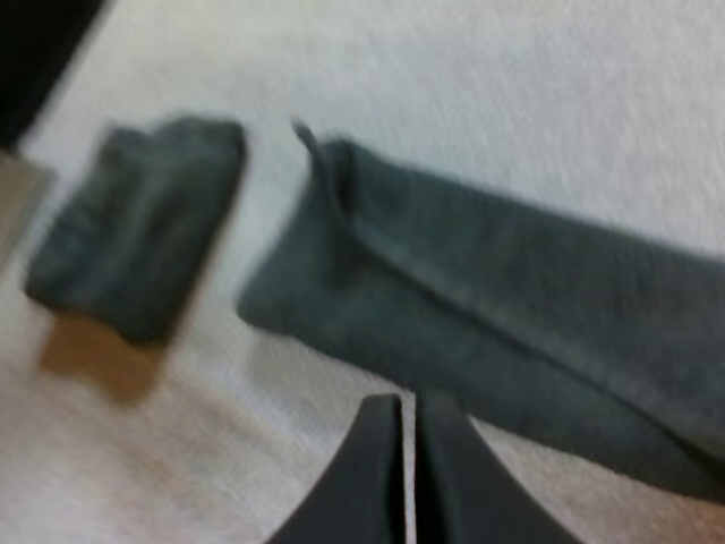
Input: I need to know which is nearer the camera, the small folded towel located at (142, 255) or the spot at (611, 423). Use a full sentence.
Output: Looking at the small folded towel located at (142, 255) and the spot at (611, 423), the camera sits closer to the spot at (611, 423).
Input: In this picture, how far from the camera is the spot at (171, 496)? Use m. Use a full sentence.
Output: Measured from the camera, the spot at (171, 496) is 0.394 metres away.
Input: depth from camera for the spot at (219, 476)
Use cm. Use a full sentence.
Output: The spot at (219, 476) has a depth from the camera of 38.4 centimetres.
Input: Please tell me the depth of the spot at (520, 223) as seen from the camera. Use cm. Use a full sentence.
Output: The spot at (520, 223) is at a depth of 34.8 centimetres.
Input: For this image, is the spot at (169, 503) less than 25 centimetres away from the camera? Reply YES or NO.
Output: NO.
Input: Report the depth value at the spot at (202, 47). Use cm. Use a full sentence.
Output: The camera sees the spot at (202, 47) at a depth of 54.0 centimetres.
